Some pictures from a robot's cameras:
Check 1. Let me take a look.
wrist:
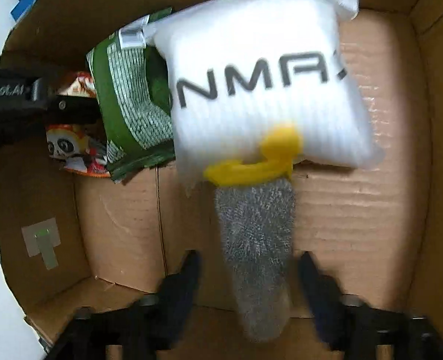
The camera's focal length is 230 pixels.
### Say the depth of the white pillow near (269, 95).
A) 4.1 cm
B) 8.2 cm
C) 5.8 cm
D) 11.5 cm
B

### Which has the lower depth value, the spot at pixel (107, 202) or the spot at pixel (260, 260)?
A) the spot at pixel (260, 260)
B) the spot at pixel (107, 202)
A

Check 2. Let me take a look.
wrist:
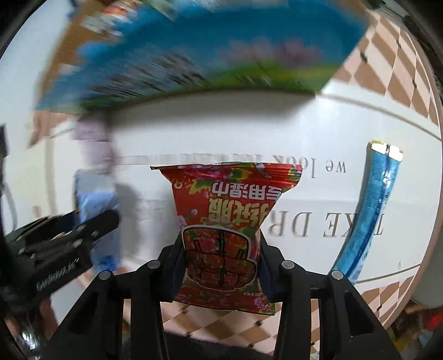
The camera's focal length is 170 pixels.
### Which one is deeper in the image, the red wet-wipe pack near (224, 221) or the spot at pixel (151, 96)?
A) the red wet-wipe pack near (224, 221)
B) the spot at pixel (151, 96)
B

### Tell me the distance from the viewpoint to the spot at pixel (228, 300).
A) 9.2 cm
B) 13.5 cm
A

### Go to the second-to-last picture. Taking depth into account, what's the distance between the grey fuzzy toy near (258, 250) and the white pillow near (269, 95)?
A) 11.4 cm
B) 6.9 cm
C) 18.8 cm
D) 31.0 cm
B

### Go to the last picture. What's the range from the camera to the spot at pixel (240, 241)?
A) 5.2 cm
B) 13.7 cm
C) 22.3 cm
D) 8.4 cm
D

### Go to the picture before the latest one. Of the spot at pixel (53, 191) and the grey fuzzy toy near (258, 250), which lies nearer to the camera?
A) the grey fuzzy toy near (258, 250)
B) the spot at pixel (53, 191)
A

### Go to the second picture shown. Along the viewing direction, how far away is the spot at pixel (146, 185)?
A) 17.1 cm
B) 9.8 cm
A

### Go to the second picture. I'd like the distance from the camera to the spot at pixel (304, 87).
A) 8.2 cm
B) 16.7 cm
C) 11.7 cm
C

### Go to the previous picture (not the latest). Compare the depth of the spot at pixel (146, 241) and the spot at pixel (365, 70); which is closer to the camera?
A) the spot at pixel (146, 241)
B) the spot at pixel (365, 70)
B

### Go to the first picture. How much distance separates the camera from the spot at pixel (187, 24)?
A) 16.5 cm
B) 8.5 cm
B

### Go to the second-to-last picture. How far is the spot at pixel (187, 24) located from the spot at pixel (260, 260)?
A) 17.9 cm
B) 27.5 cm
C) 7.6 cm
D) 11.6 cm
D

